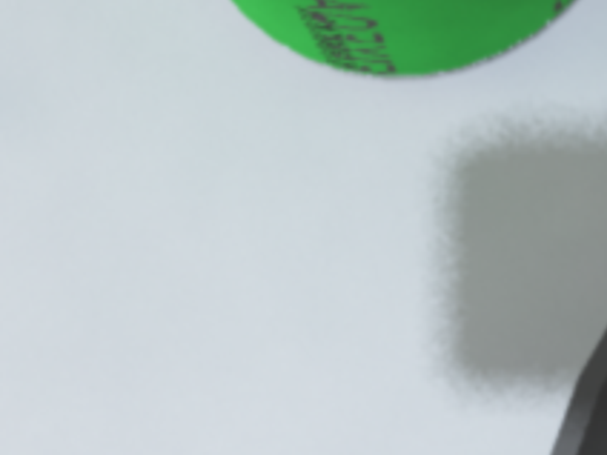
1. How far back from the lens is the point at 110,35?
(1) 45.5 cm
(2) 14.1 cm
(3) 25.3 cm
(3) 25.3 cm
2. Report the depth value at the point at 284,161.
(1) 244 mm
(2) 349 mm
(1) 244 mm
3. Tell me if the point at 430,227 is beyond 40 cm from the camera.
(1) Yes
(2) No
(2) No
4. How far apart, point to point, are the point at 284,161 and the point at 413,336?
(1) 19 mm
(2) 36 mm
(2) 36 mm
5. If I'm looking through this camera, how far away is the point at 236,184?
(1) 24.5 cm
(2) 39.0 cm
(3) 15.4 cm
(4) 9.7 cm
(1) 24.5 cm
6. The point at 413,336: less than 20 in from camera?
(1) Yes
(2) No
(1) Yes
